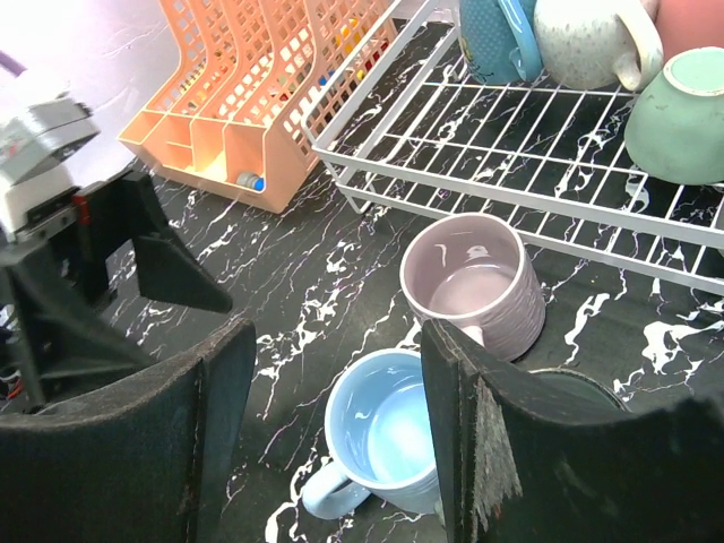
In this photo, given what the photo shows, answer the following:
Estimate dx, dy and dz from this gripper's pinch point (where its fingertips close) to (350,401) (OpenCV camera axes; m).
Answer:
(-0.001, 0.072, 0.165)

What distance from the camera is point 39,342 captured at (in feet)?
0.78

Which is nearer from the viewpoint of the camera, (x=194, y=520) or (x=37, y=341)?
(x=194, y=520)

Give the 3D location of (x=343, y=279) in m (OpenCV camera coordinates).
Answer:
(-0.021, 0.004, 0.470)

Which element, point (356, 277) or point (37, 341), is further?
point (356, 277)

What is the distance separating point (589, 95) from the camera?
461 millimetres

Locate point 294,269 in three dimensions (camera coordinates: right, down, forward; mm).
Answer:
(-77, -7, 507)

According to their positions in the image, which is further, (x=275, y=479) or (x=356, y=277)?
(x=356, y=277)

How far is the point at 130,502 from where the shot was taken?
0.227 feet

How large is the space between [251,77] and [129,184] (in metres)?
0.42

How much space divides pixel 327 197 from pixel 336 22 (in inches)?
8.84

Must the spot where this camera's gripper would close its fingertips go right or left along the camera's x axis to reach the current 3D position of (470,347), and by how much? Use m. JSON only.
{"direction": "right", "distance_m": 0.035}

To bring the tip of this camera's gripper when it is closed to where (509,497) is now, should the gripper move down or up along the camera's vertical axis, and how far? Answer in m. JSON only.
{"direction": "down", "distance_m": 0.021}

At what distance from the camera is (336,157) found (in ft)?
1.33

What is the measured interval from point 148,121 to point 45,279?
563mm

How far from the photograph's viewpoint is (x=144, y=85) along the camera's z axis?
82.5 centimetres

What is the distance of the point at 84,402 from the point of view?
0.256ft

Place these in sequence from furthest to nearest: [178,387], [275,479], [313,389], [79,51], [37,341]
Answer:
[79,51]
[313,389]
[275,479]
[37,341]
[178,387]

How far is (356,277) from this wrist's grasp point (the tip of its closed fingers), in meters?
0.32

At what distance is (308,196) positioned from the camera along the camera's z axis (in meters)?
0.56

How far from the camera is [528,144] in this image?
462 mm

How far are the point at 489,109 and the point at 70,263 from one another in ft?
1.46

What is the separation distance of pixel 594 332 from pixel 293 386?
0.27 meters

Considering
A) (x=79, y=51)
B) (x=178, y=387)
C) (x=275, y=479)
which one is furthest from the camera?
(x=79, y=51)

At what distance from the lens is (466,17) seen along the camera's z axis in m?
0.42

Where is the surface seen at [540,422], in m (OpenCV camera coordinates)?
(0.025, 0.021, 0.062)

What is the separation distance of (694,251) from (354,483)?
309mm
